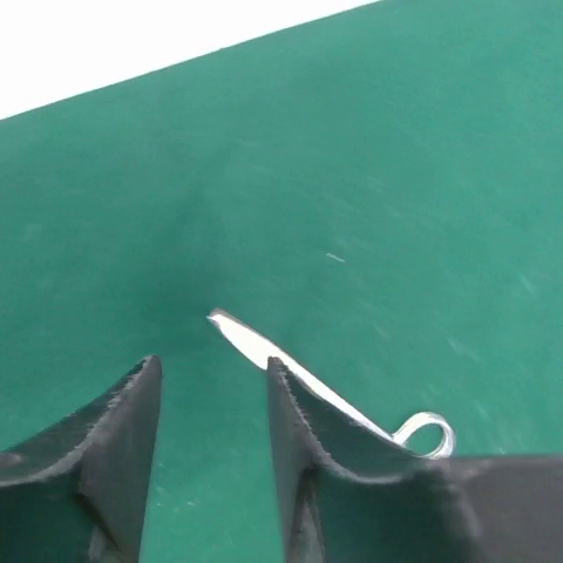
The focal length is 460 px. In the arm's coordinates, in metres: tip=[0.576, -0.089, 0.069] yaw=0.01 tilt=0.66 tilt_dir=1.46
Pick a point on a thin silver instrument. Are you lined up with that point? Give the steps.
Thin silver instrument: pixel (253, 346)
Where the gripper would land if it went straight down: (209, 323)
Error right in the image ≈ 0.019 m
Error up in the image ≈ -0.011 m
Image right, in the arm's axes = (cos(yaw), sin(yaw)) = (cos(0.01), sin(0.01)) = (1.000, 0.010)
Image up, in the arm's axes = (-sin(yaw), cos(yaw)) = (-0.010, 1.000)
Move = error right × image right + error up × image up = 0.019 × (1.000, 0.010) + (-0.011) × (-0.010, 1.000) = (0.019, -0.011) m
Goal = tip + move = (0.576, -0.089) + (0.019, -0.011) = (0.595, -0.100) m
Length of the move = √(0.019² + (-0.011)²) = 0.022 m
Lined up (within 0.02 m)? 0.022 ≥ 0.02, so no
